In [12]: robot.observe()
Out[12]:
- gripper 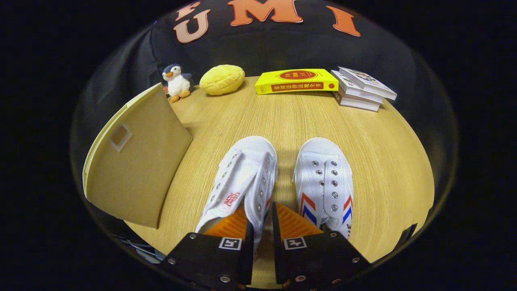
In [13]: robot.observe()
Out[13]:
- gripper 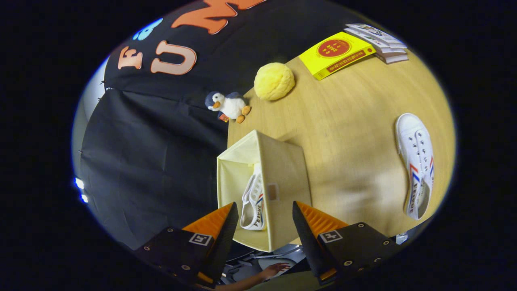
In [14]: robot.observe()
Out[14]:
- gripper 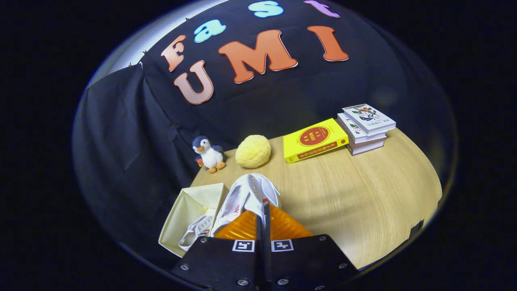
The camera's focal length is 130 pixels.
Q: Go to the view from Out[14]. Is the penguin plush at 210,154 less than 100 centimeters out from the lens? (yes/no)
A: yes
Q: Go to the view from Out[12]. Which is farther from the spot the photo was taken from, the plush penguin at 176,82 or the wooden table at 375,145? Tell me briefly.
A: It's the plush penguin.
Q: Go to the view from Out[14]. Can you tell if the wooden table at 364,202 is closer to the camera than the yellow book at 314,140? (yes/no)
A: yes
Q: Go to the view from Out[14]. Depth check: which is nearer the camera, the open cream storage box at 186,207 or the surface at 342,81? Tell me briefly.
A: Pretty sure it's the open cream storage box at 186,207.
